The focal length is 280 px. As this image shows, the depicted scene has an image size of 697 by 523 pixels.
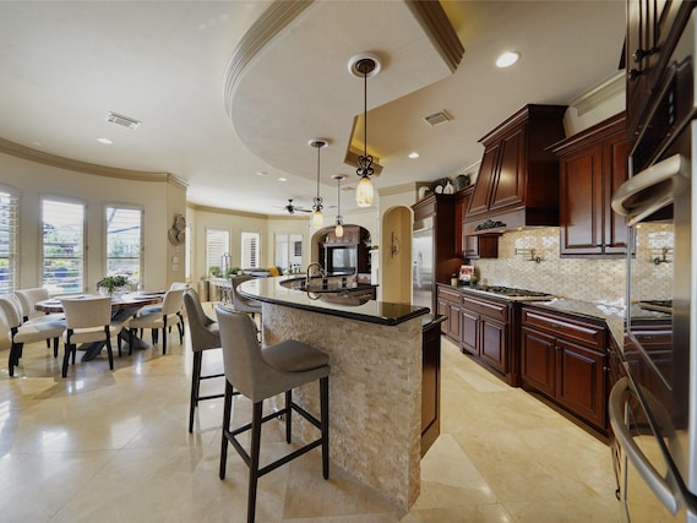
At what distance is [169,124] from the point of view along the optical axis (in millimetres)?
3217

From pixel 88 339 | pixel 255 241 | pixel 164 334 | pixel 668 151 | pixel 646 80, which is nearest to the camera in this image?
pixel 668 151

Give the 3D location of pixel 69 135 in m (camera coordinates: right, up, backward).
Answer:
(-3.64, 1.64, -3.53)

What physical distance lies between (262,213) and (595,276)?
8.85 metres

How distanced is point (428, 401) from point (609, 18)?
260cm

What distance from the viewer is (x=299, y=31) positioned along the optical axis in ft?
5.00

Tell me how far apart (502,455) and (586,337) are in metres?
1.05

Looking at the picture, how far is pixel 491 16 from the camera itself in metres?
1.71

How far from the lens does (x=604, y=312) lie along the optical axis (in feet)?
7.27

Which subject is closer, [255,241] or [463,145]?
[463,145]

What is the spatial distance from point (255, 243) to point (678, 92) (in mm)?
9774

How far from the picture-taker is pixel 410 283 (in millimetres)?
6001

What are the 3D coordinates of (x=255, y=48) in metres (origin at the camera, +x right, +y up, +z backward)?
(-0.59, 1.33, -1.74)

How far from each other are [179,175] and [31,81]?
2.93m

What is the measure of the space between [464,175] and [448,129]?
159 cm

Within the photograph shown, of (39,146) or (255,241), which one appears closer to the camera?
(39,146)

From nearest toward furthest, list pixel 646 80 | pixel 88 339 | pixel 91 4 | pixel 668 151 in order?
pixel 668 151 → pixel 646 80 → pixel 91 4 → pixel 88 339

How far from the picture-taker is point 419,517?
4.77 ft

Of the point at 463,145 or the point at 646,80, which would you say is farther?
the point at 463,145

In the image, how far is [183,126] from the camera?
3281mm

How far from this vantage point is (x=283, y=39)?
158 cm

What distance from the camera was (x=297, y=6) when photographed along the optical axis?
1.48 m

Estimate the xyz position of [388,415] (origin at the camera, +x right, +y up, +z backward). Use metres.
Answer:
(0.21, -0.84, -1.53)
